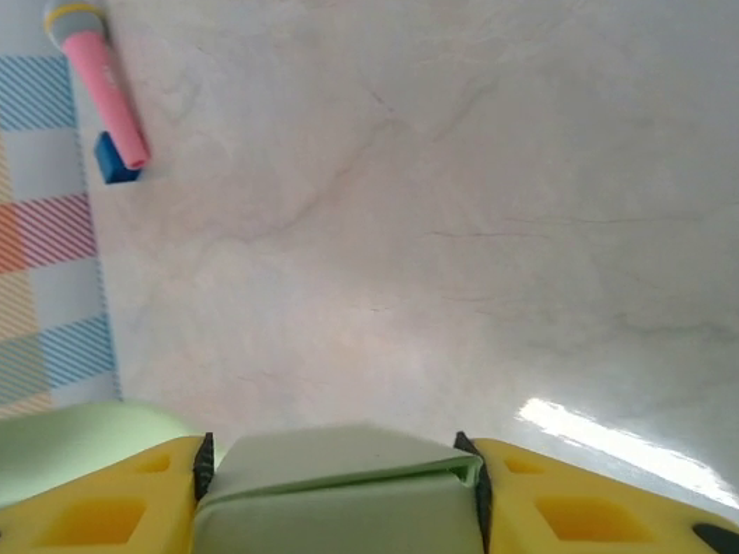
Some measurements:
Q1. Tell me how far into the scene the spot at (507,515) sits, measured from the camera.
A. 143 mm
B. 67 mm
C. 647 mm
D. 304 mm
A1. B. 67 mm

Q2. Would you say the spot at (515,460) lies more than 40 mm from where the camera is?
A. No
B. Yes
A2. B. Yes

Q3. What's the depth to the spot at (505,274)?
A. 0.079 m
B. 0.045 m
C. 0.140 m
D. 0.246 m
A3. D. 0.246 m

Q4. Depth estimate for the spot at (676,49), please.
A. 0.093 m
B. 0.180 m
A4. B. 0.180 m

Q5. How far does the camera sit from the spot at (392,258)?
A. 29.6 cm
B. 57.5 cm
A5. A. 29.6 cm

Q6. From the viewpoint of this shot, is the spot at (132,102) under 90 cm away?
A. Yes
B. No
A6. A. Yes

